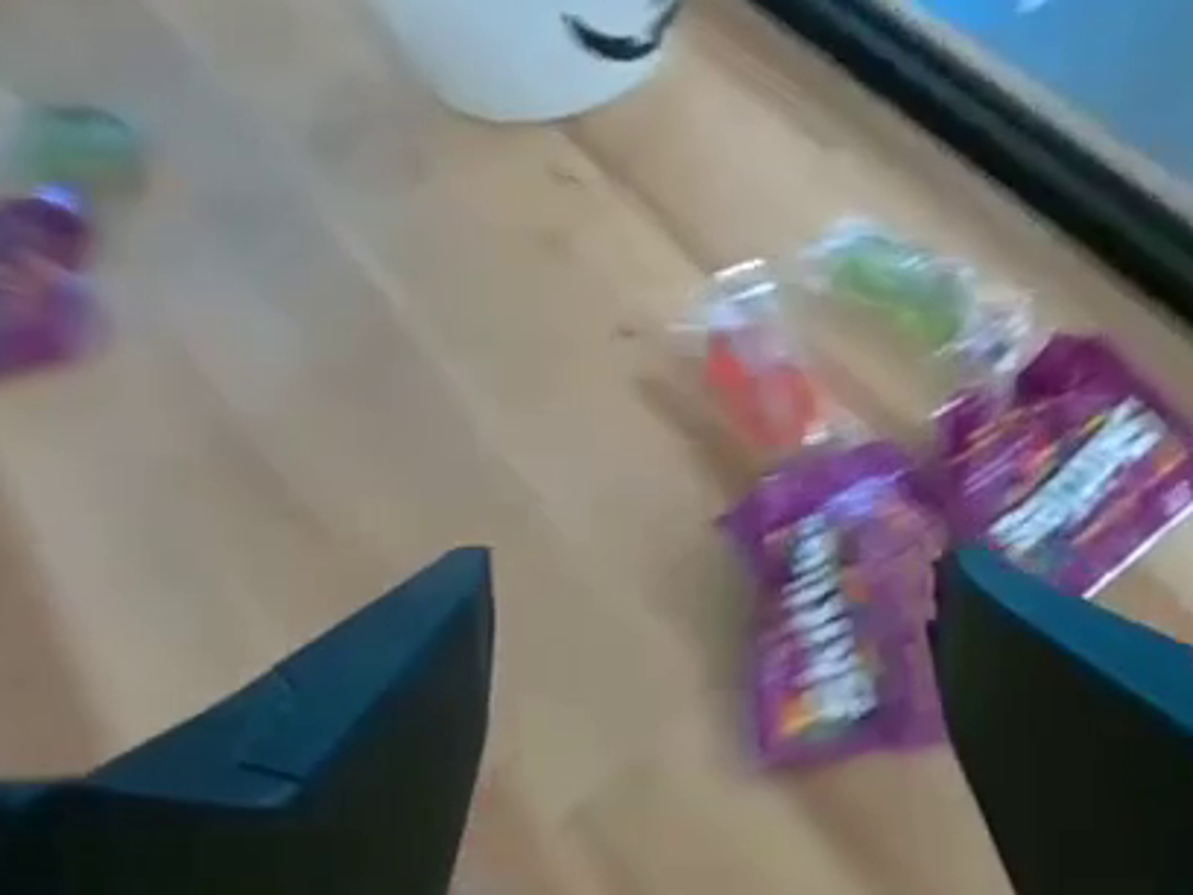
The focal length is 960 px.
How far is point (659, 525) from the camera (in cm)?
27.6
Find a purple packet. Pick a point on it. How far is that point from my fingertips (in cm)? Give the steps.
Where the fingertips would meet: at (717, 586), depth ~ 10.9 cm
Purple packet: at (1077, 466), depth ~ 26.4 cm
Ahead = object depth - fingertip depth = 26.4 - 10.9 = 15.5 cm
Right of the fingertips ~ 11.5 cm
Down from the fingertips ~ -0.7 cm
Total distance = sqrt(ahead**2 + right**2 + down**2) = sqrt(15.5**2 + 11.5**2 + (-0.7)**2) = 19.3 cm
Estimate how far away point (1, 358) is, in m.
0.322
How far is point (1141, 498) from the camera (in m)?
0.262
